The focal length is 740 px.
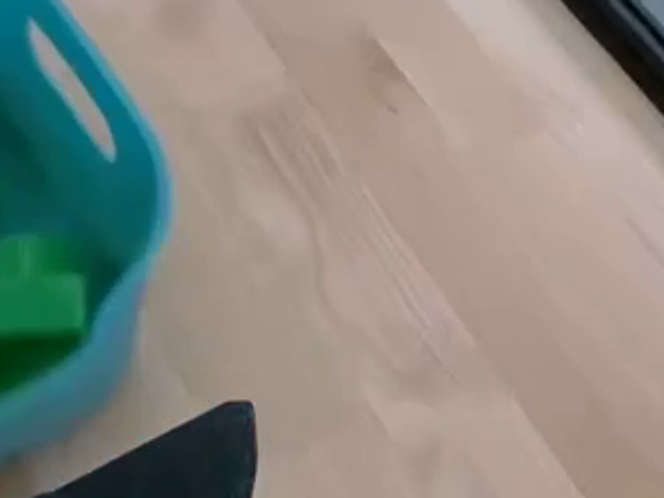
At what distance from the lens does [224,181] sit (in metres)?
0.277

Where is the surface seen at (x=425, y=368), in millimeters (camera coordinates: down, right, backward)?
(40, 32, -245)

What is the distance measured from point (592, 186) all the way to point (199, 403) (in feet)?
0.605

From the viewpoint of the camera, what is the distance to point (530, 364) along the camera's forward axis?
252mm

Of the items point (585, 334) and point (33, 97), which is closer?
point (33, 97)

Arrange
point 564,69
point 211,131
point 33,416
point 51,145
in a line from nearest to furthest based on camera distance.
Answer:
1. point 33,416
2. point 51,145
3. point 211,131
4. point 564,69

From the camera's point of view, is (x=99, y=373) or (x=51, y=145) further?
(x=51, y=145)

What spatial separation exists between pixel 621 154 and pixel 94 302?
8.93 inches

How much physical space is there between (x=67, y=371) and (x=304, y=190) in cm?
12.9

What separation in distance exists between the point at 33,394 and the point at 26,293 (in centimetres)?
4.1

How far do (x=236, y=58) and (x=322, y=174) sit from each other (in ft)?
0.215

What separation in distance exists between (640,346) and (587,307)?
2.4 centimetres

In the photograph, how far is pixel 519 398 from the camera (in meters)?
0.244

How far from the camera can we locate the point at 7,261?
21.2 cm

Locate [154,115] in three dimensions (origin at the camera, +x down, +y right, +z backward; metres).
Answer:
(-0.048, -0.064, -0.289)

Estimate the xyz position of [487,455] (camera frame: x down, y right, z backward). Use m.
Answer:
(0.066, 0.050, -0.230)

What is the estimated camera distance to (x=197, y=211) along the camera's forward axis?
0.876 ft

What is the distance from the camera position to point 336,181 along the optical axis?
28.5 cm

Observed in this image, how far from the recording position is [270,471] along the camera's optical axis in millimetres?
218

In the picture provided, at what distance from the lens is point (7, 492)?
20.6cm

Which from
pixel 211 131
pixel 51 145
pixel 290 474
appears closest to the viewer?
pixel 290 474

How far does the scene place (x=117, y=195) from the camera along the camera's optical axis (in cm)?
20.6
